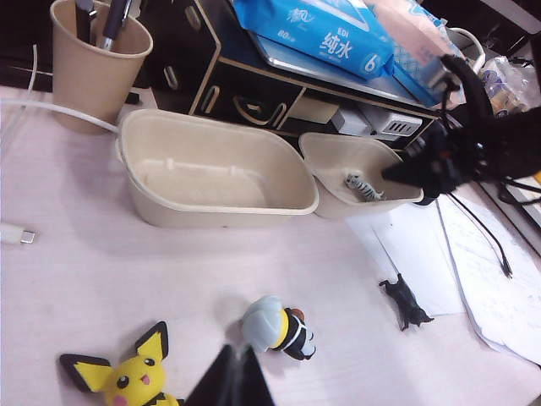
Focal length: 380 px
[request] Estimate depth: the grey doll near column 362, row 185.
[reply] Approx. 50.5 cm
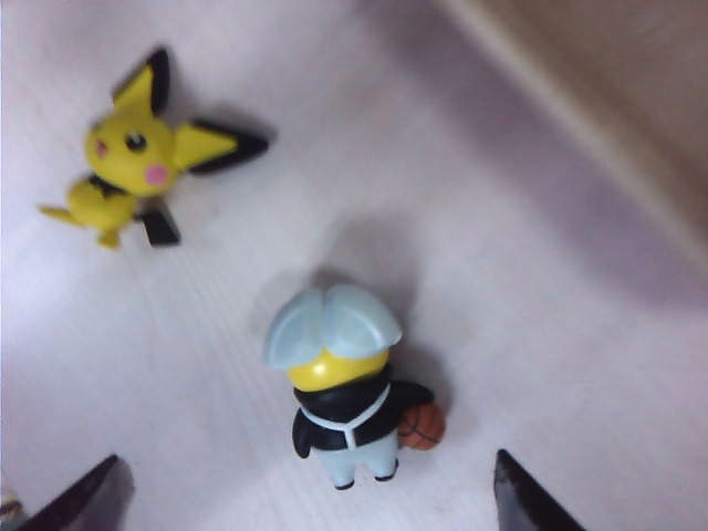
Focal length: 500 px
[request] Estimate depth: the bee-like doll near column 343, row 382.
[reply] Approx. 14.3 cm
